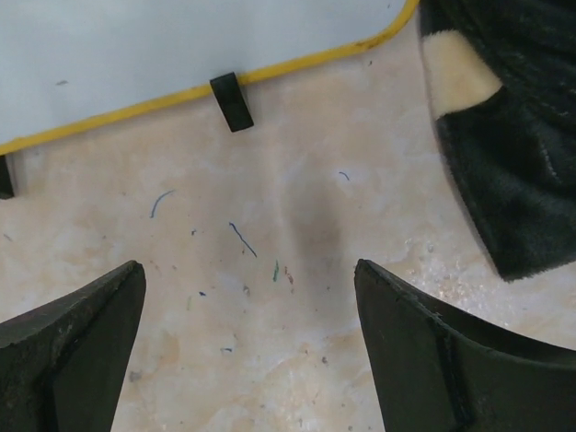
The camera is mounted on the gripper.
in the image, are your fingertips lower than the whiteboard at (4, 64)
Yes.
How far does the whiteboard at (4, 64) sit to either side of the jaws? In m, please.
0.116 metres left.
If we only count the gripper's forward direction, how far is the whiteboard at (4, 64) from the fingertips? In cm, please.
9.3 centimetres.
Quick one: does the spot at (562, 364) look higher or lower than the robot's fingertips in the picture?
Lower.
